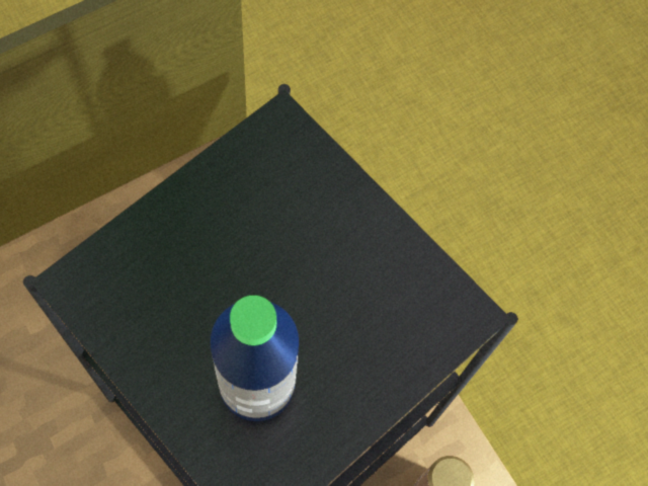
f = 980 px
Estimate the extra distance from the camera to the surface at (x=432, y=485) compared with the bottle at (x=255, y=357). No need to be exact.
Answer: 0.5 meters
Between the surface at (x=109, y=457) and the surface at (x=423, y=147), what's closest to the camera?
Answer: the surface at (x=109, y=457)
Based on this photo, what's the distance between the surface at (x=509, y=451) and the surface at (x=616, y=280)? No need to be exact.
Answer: 0.5 meters
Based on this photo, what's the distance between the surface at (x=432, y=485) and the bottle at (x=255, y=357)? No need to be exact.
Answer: 0.5 meters
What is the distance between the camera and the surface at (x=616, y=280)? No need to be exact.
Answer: 2.4 meters
